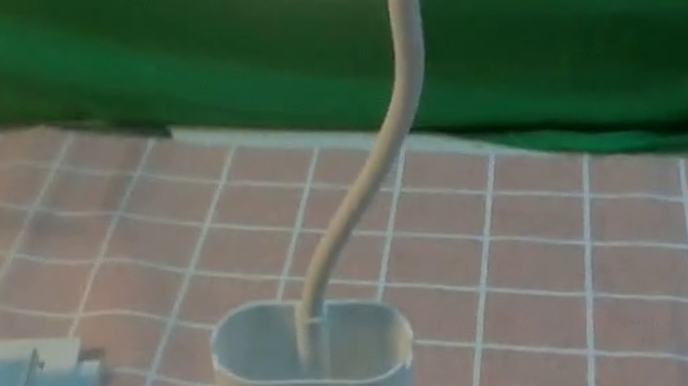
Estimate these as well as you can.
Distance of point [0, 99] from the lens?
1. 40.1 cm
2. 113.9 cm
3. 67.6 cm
3. 67.6 cm
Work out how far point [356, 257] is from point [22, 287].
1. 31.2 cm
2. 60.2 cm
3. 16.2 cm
3. 16.2 cm
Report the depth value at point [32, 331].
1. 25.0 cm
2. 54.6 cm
2. 54.6 cm
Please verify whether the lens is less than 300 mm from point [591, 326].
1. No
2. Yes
1. No
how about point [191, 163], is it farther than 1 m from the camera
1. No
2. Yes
1. No
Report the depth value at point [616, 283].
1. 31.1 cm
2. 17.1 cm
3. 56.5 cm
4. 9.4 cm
3. 56.5 cm
